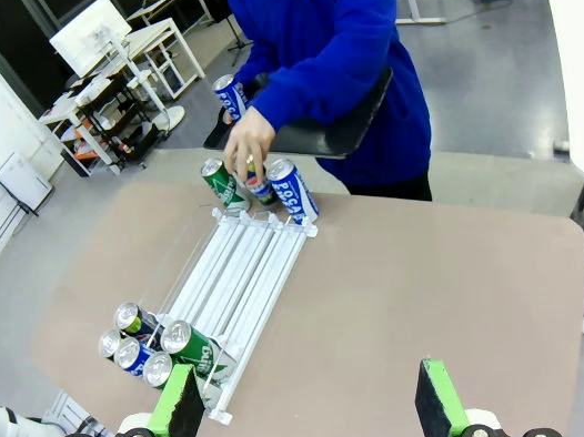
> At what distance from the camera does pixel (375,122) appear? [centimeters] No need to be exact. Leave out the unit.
81
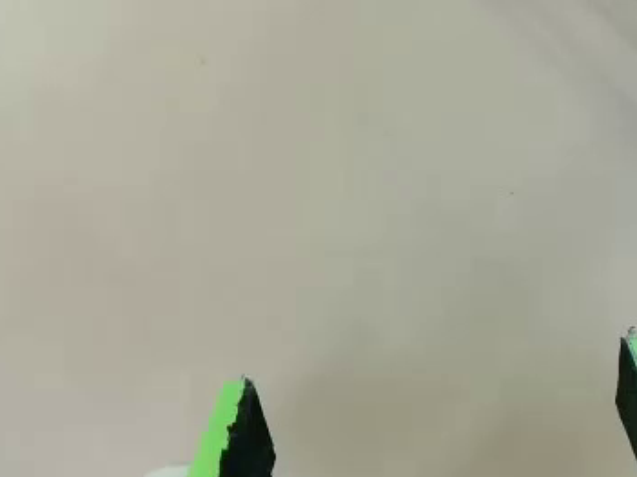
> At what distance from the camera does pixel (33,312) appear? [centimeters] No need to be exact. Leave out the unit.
30
